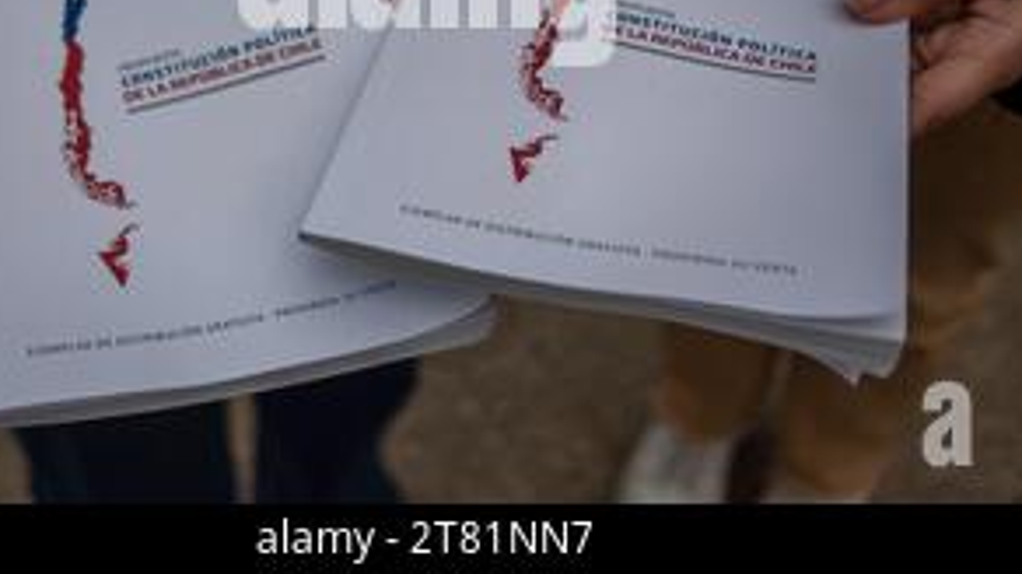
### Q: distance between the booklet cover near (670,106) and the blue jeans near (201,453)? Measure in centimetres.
From the booklet cover near (670,106) to the blue jeans near (201,453) it is 46.3cm.

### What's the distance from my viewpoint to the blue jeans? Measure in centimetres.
The depth of the blue jeans is 130.2cm.

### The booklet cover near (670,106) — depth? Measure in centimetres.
The z-distance from the camera to the booklet cover near (670,106) is 98.1cm.

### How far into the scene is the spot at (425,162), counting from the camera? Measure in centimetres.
Along the camera's viewing axis, the spot at (425,162) is 95.2cm out.

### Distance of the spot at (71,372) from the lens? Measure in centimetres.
The camera sees the spot at (71,372) at a depth of 92.5cm.

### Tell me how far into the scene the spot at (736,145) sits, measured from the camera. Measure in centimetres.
Along the camera's viewing axis, the spot at (736,145) is 97.4cm out.

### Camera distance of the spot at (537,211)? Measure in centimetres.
The camera sees the spot at (537,211) at a depth of 94.6cm.

